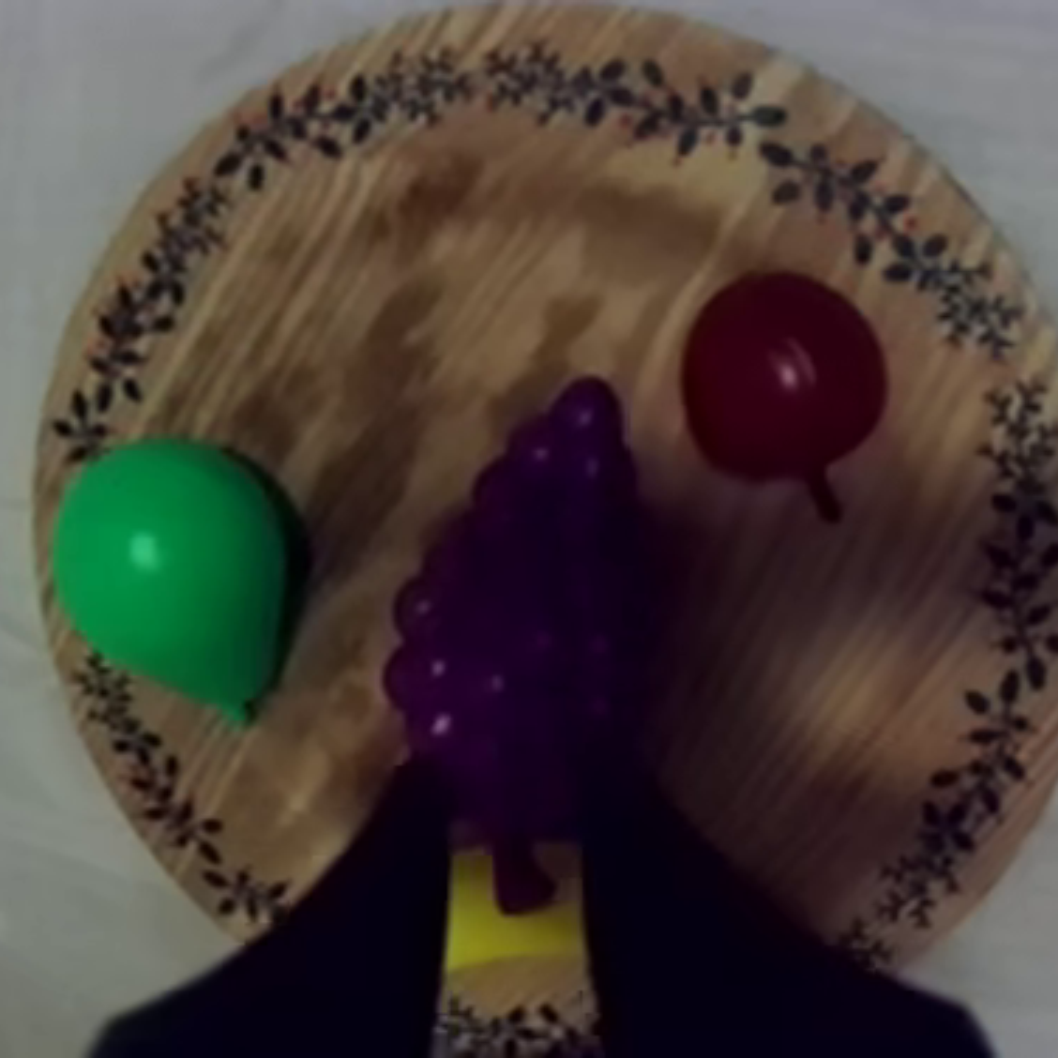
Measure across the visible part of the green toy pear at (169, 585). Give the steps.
True size: about 6.7 cm
Edge pixels: (127, 670), (235, 454)
Size in the image = sqrt((235 - 127)^2 + (670 - 454)^2) = 241 px
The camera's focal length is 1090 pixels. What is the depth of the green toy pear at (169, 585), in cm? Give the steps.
Distance from the camera = focal length * true size / size in the image = 1090 * 6.7 / 241 = 30.3 cm
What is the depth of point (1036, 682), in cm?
26.5
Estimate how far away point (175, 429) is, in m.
0.33
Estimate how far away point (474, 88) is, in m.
0.28
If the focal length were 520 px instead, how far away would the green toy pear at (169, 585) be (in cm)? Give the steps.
Distance from the camera = focal length * true size / size in the image = 520 * 6.7 / 241 = 14.5 cm
